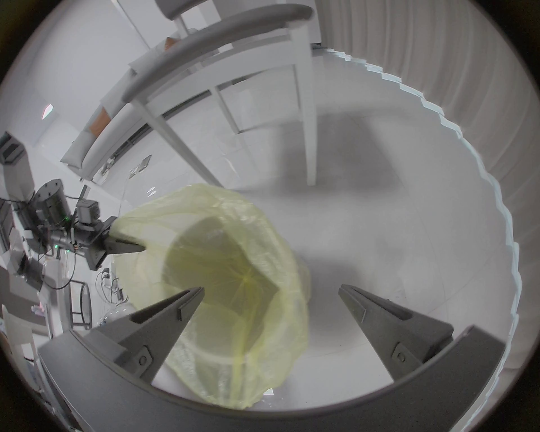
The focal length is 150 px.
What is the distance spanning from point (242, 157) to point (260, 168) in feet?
0.405

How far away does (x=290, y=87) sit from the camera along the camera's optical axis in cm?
78.1

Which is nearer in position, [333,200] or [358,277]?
[358,277]

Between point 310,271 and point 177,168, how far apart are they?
2.739ft

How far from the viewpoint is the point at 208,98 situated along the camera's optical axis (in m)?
1.076

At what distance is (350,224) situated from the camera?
387 mm

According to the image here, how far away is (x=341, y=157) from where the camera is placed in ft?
1.555

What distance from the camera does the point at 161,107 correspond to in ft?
0.693

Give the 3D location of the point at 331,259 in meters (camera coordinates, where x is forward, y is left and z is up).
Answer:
(0.368, -0.168, -0.115)

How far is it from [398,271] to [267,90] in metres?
1.205

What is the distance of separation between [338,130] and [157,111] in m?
0.631

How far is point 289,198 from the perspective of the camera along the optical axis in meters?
0.467

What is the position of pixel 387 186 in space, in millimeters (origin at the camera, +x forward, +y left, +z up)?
(392, -389, 99)

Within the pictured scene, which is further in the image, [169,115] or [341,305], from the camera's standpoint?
[169,115]

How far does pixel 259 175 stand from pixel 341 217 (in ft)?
1.056

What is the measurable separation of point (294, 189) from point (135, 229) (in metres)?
0.432

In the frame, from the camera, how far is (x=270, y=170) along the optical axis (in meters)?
0.529

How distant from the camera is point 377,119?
506mm

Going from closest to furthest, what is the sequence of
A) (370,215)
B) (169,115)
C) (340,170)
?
1. (370,215)
2. (340,170)
3. (169,115)

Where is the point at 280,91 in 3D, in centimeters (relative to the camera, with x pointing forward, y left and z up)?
(77.8, -7.4, 82.8)

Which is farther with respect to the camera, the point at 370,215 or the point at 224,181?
the point at 224,181

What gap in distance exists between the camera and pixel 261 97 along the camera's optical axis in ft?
2.616

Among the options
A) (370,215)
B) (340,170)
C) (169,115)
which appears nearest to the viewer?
(370,215)
